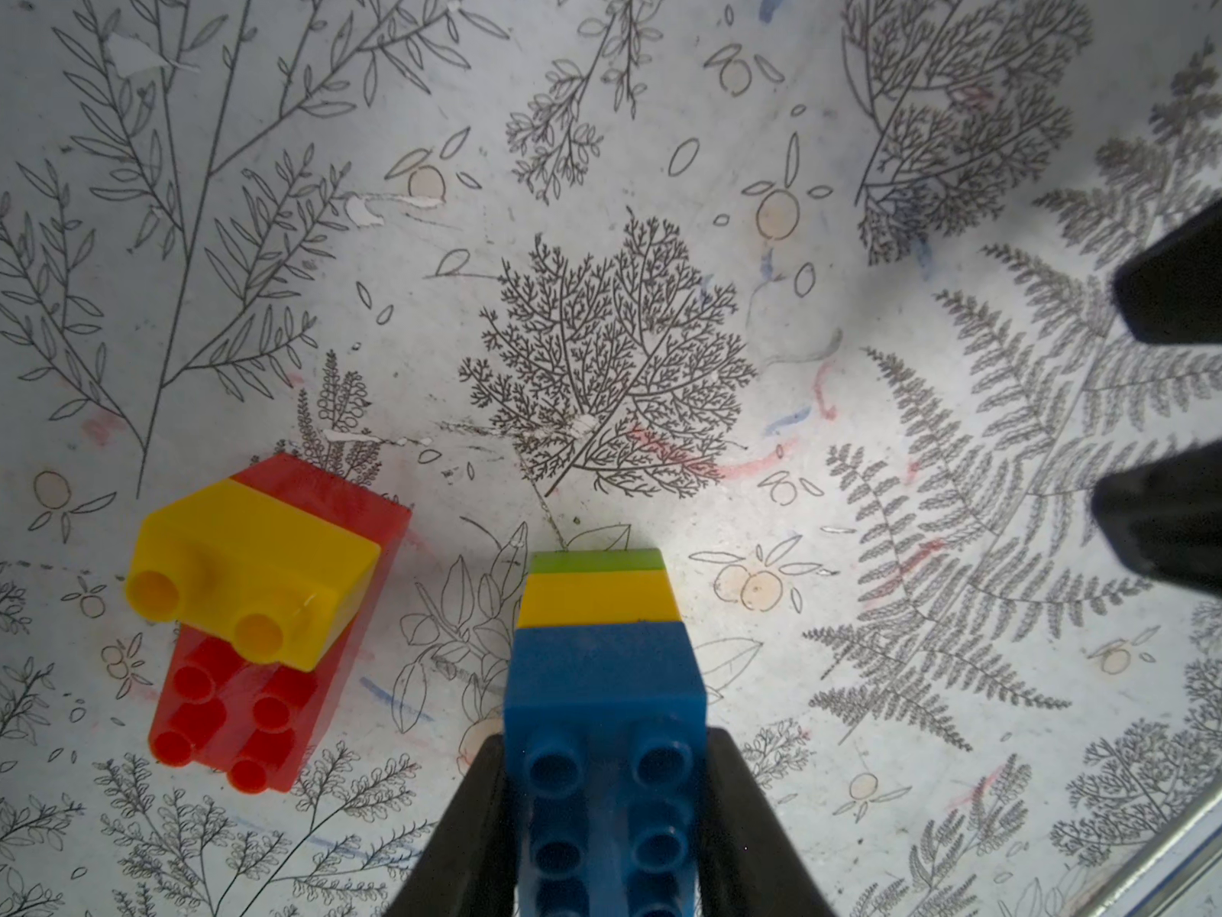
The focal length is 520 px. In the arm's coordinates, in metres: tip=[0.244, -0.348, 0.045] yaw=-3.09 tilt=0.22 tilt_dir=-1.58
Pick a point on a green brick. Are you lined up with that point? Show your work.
Green brick: at (547, 562)
Where the gripper would land: (600, 753)
Error right in the image ≈ -0.011 m
Error up in the image ≈ 0.021 m
Image right, in the arm's axes = (cos(yaw), sin(yaw)) = (cos(-3.09), sin(-3.09)) = (-0.999, -0.052)
Image up, in the arm's axes = (-sin(yaw), cos(yaw)) = (0.052, -0.999)
Move = error right × image right + error up × image up = -0.011 × (-0.999, -0.052) + 0.021 × (0.052, -0.999) = (0.012, -0.020) m
Target = tip + move = (0.244, -0.348) + (0.012, -0.020) = (0.256, -0.368) m
Length of the move = √(0.012² + (-0.020)²) = 0.023 m
Lined up (within 0.02 m)? 0.023 ≥ 0.02, so no
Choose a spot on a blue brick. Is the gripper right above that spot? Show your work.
Blue brick: at (602, 695)
Where the gripper would land: (600, 753)
Error right in the image ≈ 0.001 m
Error up in the image ≈ 0.020 m
Image right, in the arm's axes = (cos(yaw), sin(yaw)) = (cos(-3.09), sin(-3.09)) = (-0.999, -0.052)
Image up, in the arm's axes = (-sin(yaw), cos(yaw)) = (0.052, -0.999)
Move = error right × image right + error up × image up = 0.001 × (-0.999, -0.052) + 0.020 × (0.052, -0.999) = (0.000, -0.020) m
Target = tip + move = (0.244, -0.348) + (0.000, -0.020) = (0.244, -0.368) m
Length of the move = √(0.000² + (-0.020)²) = 0.02000 m
Lined up (within 0.02 m)? 0.02000 ≥ 0.02, so no
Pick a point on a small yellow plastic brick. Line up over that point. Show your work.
Small yellow plastic brick: at (247, 568)
Where the gripper would land: (600, 753)
Error right in the image ≈ -0.056 m
Error up in the image ≈ 0.036 m
Image right, in the arm's axes = (cos(yaw), sin(yaw)) = (cos(-3.09), sin(-3.09)) = (-0.999, -0.052)
Image up, in the arm's axes = (-sin(yaw), cos(yaw)) = (0.052, -0.999)
Move = error right × image right + error up × image up = -0.056 × (-0.999, -0.052) + 0.036 × (0.052, -0.999) = (0.058, -0.033) m
Target = tip + move = (0.244, -0.348) + (0.058, -0.033) = (0.302, -0.381) m
Length of the move = √(0.058² + (-0.033)²) = 0.067 m
Lined up before the move (within 0.02 m)? 0.067 ≥ 0.02, so no
